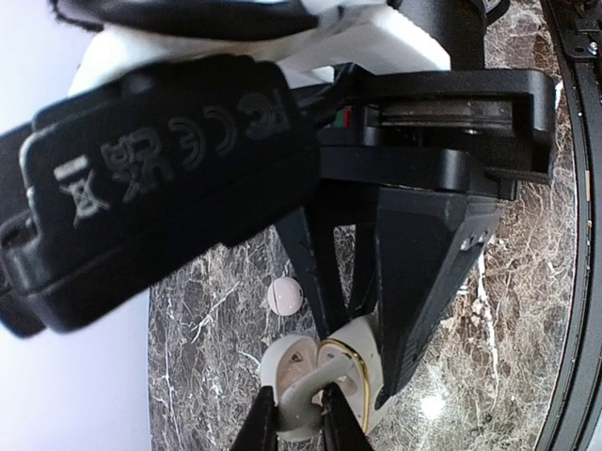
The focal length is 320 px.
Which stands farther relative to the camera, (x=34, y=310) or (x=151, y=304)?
(x=151, y=304)

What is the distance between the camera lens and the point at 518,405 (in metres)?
0.227

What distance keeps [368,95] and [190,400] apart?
0.610 m

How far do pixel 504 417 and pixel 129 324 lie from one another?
68.7 centimetres

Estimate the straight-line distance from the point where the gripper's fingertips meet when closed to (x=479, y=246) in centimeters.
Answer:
7.8

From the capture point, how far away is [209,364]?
0.495 metres

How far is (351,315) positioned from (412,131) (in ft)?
0.256

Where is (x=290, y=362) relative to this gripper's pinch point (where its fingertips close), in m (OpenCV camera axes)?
(-0.003, -0.010, 0.007)

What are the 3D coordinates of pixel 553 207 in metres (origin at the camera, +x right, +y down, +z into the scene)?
(0.245, -0.018, 0.234)

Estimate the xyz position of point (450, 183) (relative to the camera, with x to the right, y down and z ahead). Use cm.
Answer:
(3.2, -0.9, 6.1)

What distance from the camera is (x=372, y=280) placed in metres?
0.129

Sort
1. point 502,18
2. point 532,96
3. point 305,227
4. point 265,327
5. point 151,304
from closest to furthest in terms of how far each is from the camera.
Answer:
point 532,96 < point 305,227 < point 502,18 < point 265,327 < point 151,304

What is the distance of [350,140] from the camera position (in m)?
0.077

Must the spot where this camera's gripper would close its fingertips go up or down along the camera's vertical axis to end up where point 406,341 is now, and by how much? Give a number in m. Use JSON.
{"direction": "up", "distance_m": 0.020}

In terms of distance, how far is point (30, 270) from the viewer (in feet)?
0.080

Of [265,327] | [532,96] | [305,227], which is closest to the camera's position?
[532,96]

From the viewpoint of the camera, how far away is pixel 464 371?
0.882ft

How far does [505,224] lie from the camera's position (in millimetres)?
263

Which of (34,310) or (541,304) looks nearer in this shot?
(34,310)

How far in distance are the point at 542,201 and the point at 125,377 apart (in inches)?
31.43

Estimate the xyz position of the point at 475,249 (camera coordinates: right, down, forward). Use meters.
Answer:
(0.062, 0.008, 0.098)

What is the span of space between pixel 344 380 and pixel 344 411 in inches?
0.98

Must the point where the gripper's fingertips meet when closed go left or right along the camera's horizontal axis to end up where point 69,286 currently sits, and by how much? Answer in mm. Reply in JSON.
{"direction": "left", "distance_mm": 25}

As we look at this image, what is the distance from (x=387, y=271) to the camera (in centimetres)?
8.0

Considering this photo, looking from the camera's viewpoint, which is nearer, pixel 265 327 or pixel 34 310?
pixel 34 310

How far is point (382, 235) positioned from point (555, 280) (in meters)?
0.271

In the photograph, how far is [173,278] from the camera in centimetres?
57.9
